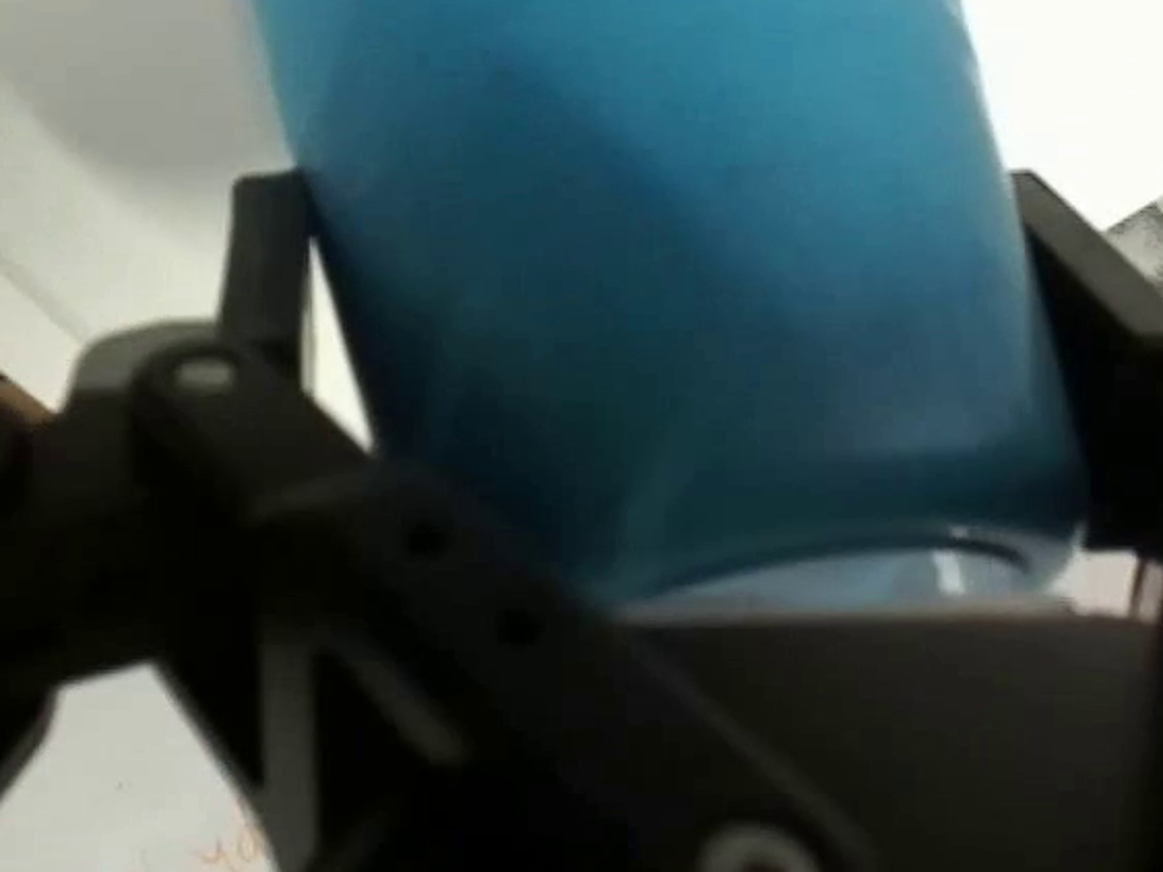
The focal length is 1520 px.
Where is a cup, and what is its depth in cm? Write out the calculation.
Location: (626, 32)
Opposite edges: (323, 248), (976, 65)
Apparent size = √((976 - 323)² + (248 - 65)²) = 678 px
Real size ≈ 6.4 cm
Distance from the camera = focal length · real size / apparent size = 1520 · 6.4 / 678 = 14.3 cm
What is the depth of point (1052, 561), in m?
0.124
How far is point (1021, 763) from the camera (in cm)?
8.4
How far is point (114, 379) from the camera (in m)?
0.122
